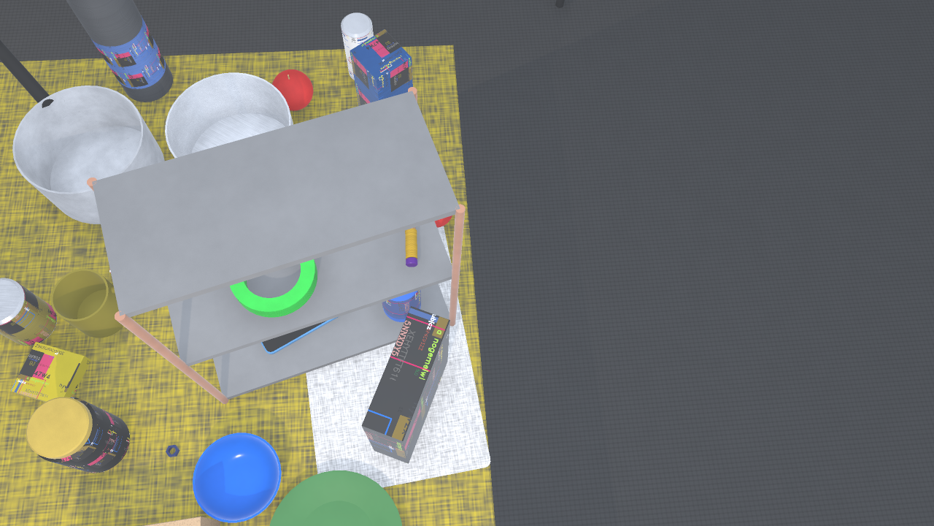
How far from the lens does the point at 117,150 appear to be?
1.30 metres

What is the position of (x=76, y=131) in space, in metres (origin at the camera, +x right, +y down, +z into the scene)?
(-0.680, -0.230, 1.298)

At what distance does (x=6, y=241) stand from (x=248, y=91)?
1.537 ft

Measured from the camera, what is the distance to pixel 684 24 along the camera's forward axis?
2484mm

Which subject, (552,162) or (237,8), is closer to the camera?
(552,162)

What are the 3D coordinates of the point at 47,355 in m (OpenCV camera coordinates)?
(-0.642, 0.141, 1.138)

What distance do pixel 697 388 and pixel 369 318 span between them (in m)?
1.16

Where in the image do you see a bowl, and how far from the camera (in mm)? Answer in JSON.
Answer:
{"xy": [236, 478], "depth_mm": 1102}

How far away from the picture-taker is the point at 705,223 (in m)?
2.20

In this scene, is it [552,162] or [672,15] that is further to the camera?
[672,15]

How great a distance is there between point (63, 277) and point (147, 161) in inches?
8.84

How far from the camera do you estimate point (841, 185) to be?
2.27 m

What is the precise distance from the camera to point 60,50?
2.35 m

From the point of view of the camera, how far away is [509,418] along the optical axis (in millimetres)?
1963

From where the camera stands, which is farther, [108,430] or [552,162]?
[552,162]

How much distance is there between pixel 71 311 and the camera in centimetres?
116.6

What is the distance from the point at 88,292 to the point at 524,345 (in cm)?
115.4

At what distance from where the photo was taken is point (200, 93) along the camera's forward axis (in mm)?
1253
